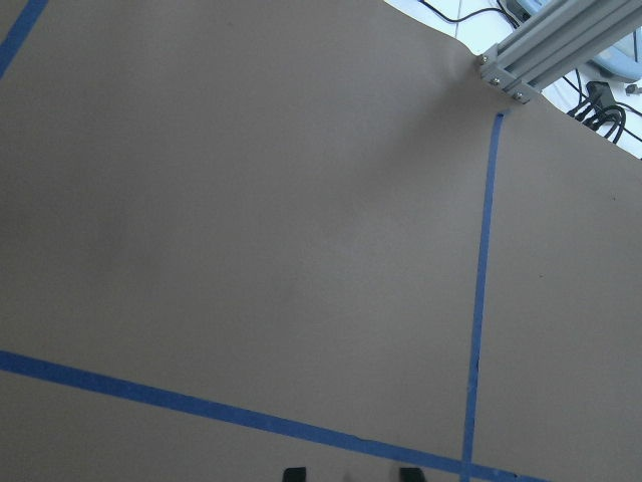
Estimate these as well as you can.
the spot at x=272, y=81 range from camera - 37.9 cm
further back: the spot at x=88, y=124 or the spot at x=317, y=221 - the spot at x=317, y=221
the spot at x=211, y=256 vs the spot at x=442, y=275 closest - the spot at x=211, y=256
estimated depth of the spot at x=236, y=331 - 31.2 cm
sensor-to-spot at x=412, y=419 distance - 35.0 cm
